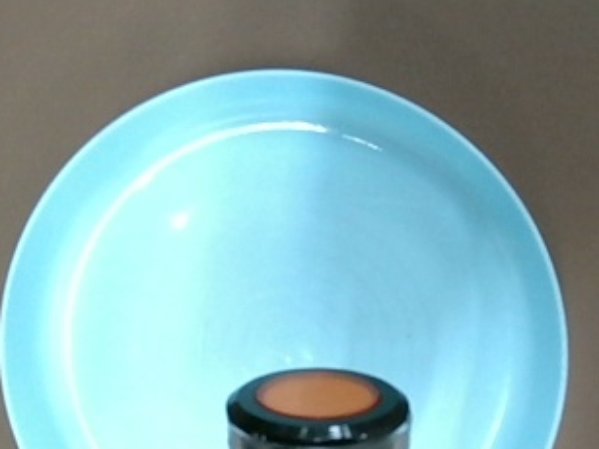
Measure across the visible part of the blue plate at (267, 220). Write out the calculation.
Actual size ≈ 18.4 cm
Edge pixels: (1, 351), (560, 314)
Apparent size = √((560 − 1)² + (351 − 314)²) = 560 px
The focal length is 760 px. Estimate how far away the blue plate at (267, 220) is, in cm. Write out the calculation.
Depth = focal length × actual size / apparent size = 760 × 18.4 / 560 = 25.0 cm
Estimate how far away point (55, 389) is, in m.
0.26
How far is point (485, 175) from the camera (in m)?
0.24
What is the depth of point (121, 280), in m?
0.26
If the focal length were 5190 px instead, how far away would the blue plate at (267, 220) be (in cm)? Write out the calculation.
Depth = focal length × actual size / apparent size = 5190 × 18.4 / 560 = 170.5 cm
